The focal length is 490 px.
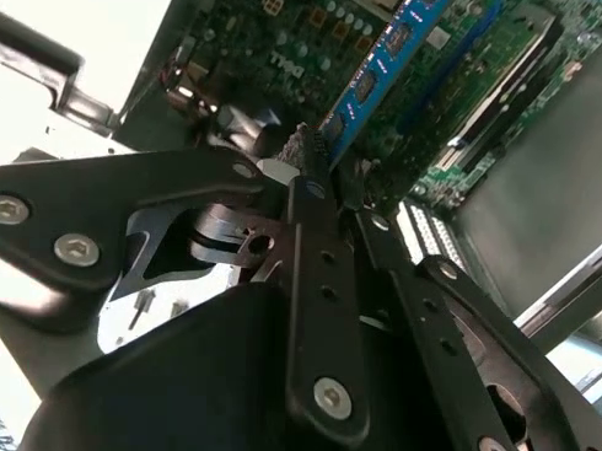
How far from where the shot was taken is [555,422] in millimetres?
91

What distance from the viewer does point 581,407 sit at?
9.6 centimetres

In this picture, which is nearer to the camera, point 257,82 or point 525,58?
point 525,58

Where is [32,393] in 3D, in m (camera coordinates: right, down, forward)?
(-0.036, 0.023, 0.065)

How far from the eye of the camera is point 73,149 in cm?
20.7

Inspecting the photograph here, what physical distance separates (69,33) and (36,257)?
15.9 cm

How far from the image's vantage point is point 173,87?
0.306 metres

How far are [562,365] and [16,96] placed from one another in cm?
53.1

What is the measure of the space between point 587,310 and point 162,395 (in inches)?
10.27

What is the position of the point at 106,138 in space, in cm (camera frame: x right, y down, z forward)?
(-8.4, -3.8, 20.6)

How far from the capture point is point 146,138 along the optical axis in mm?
227

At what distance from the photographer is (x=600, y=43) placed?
0.333 meters

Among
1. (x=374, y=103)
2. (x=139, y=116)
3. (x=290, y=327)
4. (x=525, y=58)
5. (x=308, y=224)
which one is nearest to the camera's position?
(x=290, y=327)

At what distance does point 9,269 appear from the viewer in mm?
68

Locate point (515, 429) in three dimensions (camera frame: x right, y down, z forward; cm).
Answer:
(4.2, 4.0, 9.9)

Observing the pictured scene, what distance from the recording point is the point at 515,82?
279 millimetres

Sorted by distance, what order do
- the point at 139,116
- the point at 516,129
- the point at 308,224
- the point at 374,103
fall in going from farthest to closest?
1. the point at 516,129
2. the point at 139,116
3. the point at 374,103
4. the point at 308,224

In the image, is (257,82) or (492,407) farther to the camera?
(257,82)

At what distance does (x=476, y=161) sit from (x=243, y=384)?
347 millimetres

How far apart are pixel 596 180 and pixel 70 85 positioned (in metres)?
0.298

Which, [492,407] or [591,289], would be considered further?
[591,289]

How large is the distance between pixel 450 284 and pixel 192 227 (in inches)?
2.45

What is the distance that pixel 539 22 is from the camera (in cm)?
27.1
